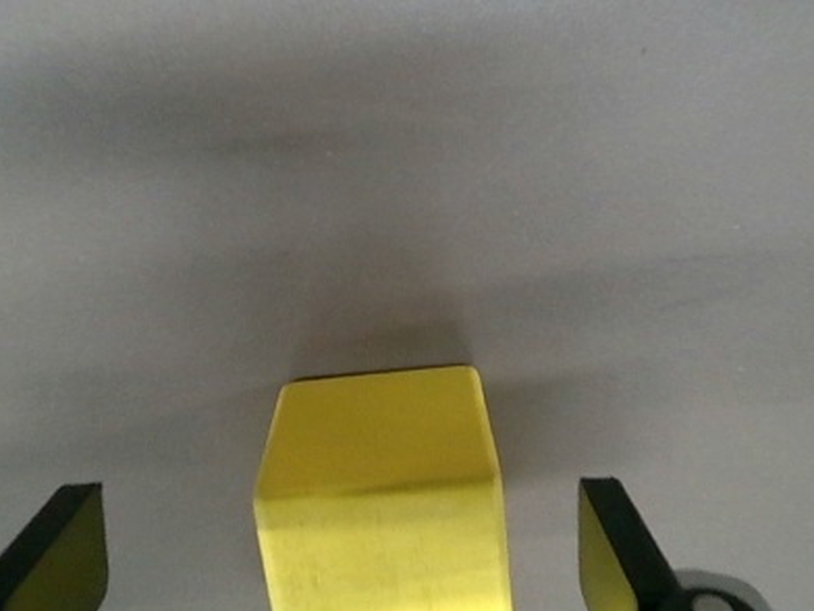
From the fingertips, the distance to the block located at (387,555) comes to 1.5 centimetres.
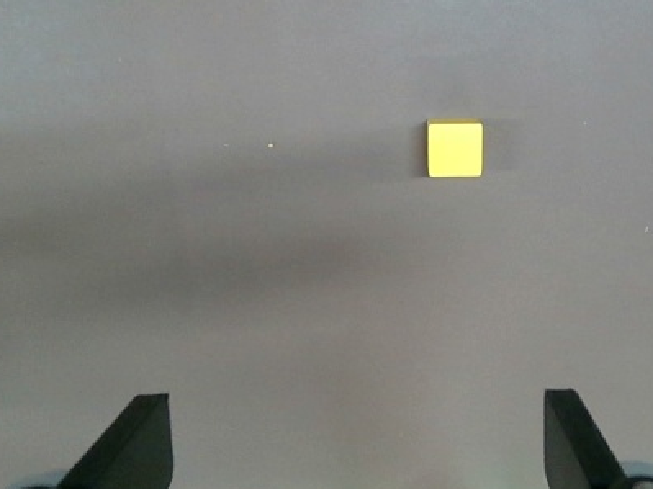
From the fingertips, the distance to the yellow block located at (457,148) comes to 43.7 centimetres.
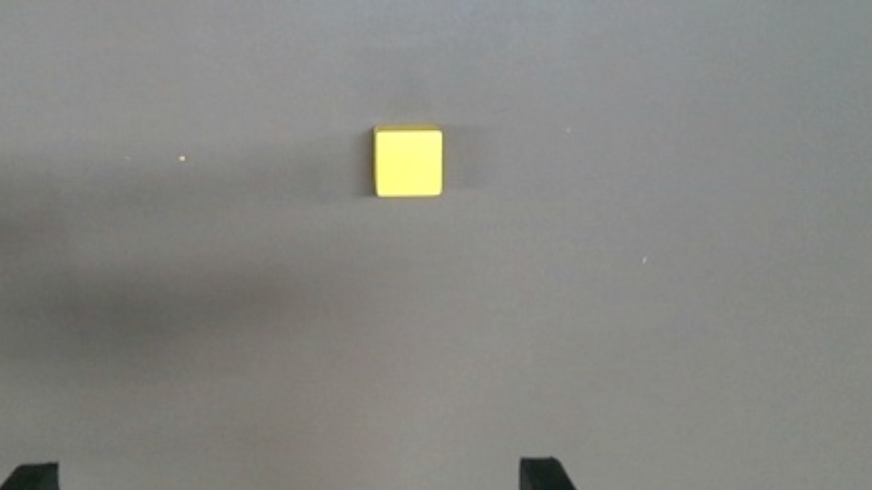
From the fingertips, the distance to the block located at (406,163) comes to 43.6 centimetres.
